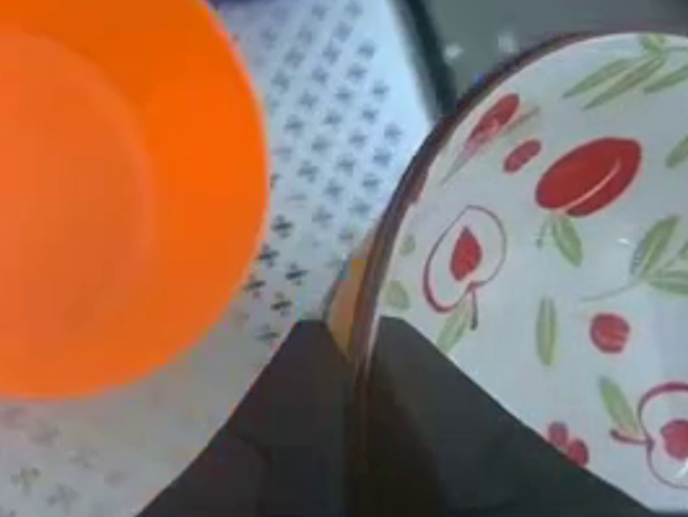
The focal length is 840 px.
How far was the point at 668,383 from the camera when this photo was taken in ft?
0.562

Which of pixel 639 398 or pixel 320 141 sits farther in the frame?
pixel 320 141

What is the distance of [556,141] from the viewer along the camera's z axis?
152 mm

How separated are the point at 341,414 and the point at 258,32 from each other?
222 mm

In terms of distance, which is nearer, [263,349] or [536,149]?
[536,149]

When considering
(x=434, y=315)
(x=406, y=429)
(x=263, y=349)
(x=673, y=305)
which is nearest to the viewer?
(x=406, y=429)

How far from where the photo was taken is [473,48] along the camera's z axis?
1.836 m

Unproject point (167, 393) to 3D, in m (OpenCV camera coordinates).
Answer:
(-0.050, 0.038, 0.235)

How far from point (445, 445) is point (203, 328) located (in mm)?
131

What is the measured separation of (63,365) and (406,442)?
0.147m

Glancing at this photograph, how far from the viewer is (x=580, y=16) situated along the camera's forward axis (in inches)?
81.32

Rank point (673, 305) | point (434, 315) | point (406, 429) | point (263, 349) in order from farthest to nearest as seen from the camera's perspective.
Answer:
point (263, 349), point (673, 305), point (434, 315), point (406, 429)

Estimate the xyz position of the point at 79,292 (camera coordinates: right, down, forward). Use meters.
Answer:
(-0.072, 0.009, 0.223)

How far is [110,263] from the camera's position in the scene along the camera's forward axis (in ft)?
0.753

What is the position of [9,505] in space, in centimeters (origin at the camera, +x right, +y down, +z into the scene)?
(-8.3, 6.1, 20.5)

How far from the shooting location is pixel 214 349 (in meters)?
0.246

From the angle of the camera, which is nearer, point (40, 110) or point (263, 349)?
point (40, 110)

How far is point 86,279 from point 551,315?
12.4cm

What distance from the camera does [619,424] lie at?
167 millimetres

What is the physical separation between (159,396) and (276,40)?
0.414ft

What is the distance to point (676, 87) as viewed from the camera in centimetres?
15.1

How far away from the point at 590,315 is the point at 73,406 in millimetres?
132

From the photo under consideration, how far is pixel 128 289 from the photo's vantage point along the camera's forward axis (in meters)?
0.227
